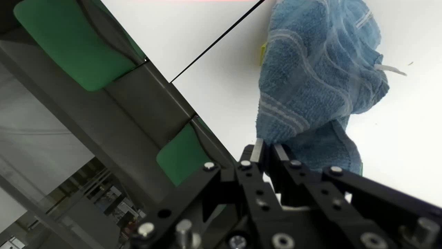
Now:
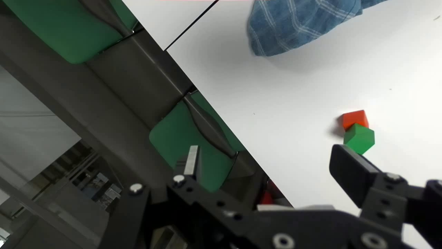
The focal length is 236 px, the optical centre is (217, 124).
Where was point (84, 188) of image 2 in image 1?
[97, 202]
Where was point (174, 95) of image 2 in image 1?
[182, 118]
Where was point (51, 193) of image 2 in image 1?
[66, 207]
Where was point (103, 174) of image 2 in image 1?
[116, 188]
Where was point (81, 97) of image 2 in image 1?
[97, 117]
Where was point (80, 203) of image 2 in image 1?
[93, 217]
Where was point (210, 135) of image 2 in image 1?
[215, 155]
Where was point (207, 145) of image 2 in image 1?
hidden
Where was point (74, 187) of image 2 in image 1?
[88, 201]
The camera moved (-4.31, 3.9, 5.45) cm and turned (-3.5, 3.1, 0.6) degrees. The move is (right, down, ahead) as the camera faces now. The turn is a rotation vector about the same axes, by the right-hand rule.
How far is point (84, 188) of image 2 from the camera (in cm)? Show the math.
Same point in image 1: (97, 202)
Lens distortion: small
Corrected for the turn = (97, 202) rotated by (3.5, -3.1, -0.6) degrees = (84, 190)
Parallax in y = 190 - 188 = 2 px, too small to triangulate
Depth by eye ~ 435.8 cm
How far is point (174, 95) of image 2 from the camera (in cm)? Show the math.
Same point in image 1: (182, 118)
Lens distortion: small
Corrected for the turn = (182, 118) rotated by (3.5, -3.1, -0.6) degrees = (169, 104)
Parallax in y = 104 - 95 = 9 px, too small to triangulate
Depth by eye ~ 133.6 cm
